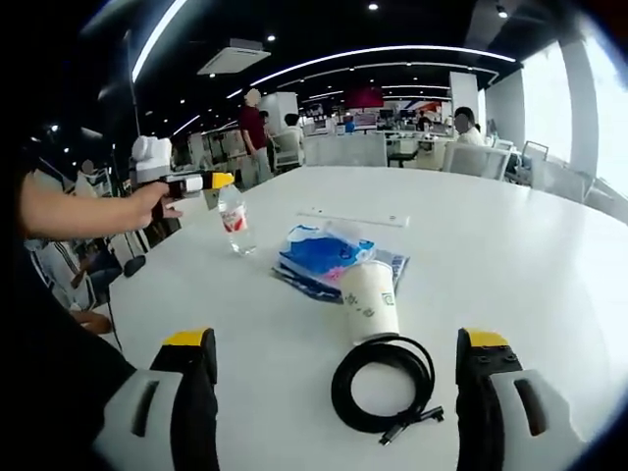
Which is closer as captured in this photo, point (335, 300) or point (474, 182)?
point (335, 300)

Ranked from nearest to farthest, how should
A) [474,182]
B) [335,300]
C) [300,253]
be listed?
[335,300], [300,253], [474,182]

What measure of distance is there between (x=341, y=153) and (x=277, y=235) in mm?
980

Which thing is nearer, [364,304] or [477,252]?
[364,304]

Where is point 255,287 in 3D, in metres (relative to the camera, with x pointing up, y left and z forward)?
(-0.084, 0.129, 0.340)

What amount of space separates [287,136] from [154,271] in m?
2.828

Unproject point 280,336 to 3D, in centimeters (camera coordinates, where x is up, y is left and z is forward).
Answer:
(-13.0, 6.6, 25.0)

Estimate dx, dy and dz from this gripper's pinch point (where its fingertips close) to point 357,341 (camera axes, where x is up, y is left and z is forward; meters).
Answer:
(-0.057, -0.019, 0.078)

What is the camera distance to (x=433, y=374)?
0.156 m

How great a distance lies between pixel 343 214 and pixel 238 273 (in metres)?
0.306

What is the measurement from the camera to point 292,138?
9.041ft

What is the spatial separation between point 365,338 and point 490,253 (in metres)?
0.323

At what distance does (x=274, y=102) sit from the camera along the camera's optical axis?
440.1 cm

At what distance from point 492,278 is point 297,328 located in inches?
12.88

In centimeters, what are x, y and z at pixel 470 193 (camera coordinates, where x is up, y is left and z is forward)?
(16.0, -50.0, 60.2)

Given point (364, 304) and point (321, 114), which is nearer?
point (364, 304)

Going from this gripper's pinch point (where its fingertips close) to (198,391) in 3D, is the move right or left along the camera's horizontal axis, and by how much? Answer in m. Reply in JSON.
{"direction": "left", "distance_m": 0.058}

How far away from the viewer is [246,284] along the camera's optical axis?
348 millimetres

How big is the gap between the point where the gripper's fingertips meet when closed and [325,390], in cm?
12.0

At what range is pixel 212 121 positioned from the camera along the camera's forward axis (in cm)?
450.6

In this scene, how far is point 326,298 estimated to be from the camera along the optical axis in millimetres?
302

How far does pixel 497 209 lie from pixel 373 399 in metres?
0.629

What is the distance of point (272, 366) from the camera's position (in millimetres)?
210

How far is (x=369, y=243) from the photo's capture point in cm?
33.4

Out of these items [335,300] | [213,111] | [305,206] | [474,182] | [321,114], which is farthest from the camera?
[213,111]

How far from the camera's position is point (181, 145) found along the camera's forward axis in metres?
4.077

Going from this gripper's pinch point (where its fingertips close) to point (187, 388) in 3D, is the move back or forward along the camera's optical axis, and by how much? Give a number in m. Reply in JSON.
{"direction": "back", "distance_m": 0.081}
